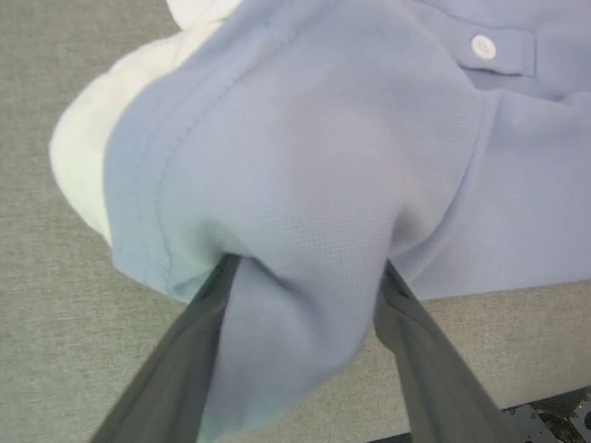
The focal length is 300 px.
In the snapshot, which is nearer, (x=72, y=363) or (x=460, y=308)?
(x=72, y=363)

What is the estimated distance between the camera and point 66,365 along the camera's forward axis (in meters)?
0.136

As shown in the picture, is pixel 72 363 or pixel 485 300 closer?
pixel 72 363

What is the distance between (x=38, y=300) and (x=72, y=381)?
0.125 feet

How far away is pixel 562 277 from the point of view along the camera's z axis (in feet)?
0.507

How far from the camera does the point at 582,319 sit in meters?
0.165

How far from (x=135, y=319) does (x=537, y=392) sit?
225 mm

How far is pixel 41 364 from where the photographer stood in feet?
0.441

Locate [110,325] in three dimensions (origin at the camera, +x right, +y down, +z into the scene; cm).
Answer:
(-8.2, 4.6, 13.8)

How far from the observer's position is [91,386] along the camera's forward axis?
13.6 cm

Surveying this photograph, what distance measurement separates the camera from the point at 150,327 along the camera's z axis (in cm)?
13.8

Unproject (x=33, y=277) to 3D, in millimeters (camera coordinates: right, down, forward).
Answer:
(-113, 24, 134)

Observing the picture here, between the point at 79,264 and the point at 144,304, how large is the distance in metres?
0.032

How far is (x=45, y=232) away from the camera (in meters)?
0.133

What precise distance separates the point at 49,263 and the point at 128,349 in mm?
50

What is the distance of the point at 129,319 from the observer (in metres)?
0.138
